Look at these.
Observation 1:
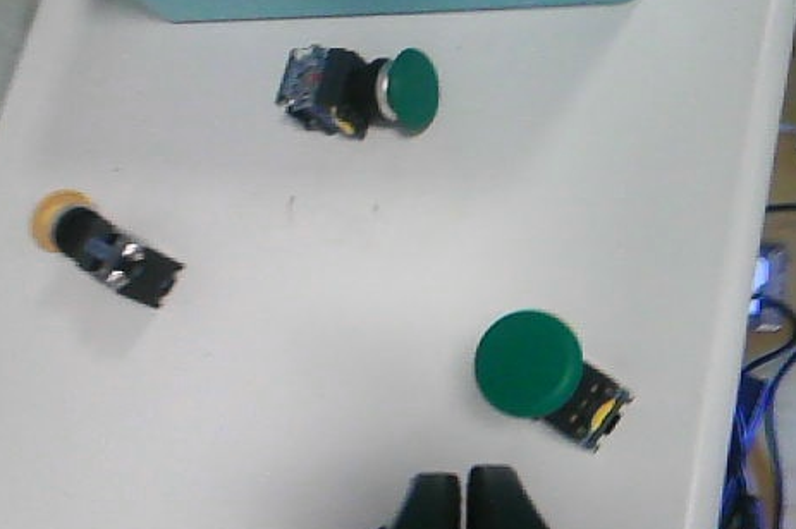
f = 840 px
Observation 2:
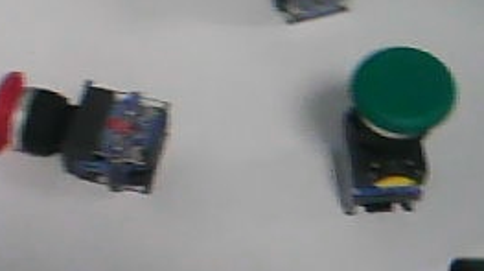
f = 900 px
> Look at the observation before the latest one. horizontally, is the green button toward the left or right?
right
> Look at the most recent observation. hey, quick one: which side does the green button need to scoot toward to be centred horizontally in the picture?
left
